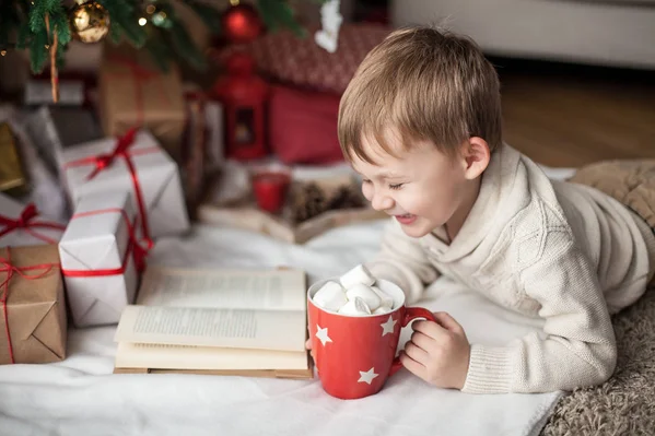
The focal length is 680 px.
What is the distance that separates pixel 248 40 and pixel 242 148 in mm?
276

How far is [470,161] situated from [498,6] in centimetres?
148

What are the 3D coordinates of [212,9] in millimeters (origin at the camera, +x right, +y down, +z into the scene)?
(-261, -474, 1543)

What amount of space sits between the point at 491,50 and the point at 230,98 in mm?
995

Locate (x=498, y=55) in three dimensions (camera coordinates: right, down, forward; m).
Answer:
(0.61, -0.58, 2.42)

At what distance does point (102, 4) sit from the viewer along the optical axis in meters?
1.09

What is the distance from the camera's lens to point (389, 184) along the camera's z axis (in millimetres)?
841

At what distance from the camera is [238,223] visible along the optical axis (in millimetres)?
1401

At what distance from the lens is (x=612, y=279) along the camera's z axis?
3.36 feet

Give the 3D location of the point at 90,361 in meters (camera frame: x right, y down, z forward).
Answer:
(-0.33, 0.20, 0.96)

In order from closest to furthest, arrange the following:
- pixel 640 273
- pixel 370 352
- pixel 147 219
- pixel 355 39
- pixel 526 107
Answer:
pixel 370 352
pixel 640 273
pixel 147 219
pixel 355 39
pixel 526 107

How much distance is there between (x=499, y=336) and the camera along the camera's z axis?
3.27ft

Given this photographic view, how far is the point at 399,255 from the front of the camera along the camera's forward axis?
1.10 metres

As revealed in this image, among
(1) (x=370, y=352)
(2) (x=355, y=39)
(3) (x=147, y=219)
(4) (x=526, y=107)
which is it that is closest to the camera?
(1) (x=370, y=352)

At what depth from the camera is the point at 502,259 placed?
3.03ft

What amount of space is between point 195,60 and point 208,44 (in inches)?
27.2

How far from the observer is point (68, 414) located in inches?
33.6

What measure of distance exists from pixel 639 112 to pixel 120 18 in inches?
68.0

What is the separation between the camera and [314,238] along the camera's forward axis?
1361 millimetres

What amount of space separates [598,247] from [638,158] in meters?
0.97

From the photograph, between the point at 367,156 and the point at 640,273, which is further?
the point at 640,273

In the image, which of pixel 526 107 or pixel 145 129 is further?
pixel 526 107

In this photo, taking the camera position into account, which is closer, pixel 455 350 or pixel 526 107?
pixel 455 350
